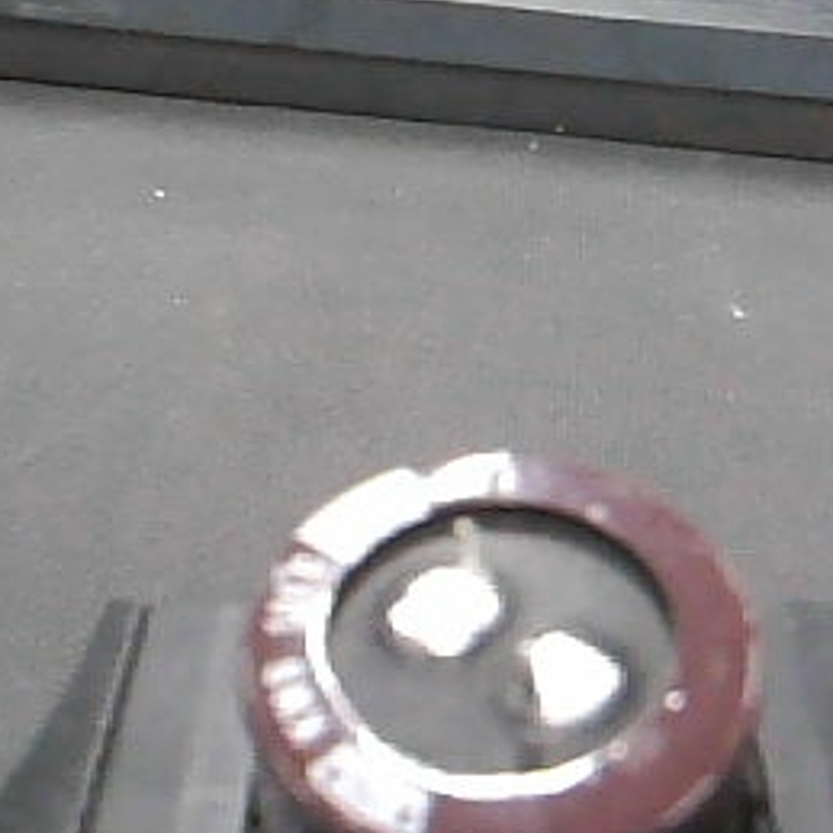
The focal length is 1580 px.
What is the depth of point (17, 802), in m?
0.093
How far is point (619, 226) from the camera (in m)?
0.831
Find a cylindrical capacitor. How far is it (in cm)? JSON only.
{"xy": [503, 677], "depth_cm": 9.3}
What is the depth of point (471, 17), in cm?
88.9
